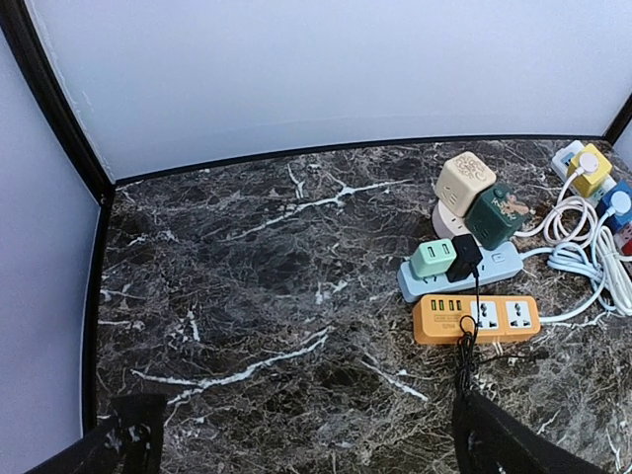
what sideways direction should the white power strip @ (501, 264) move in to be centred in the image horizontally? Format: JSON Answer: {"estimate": "left"}
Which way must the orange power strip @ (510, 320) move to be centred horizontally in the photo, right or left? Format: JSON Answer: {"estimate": "left"}
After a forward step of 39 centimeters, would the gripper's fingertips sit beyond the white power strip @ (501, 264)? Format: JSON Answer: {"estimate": true}
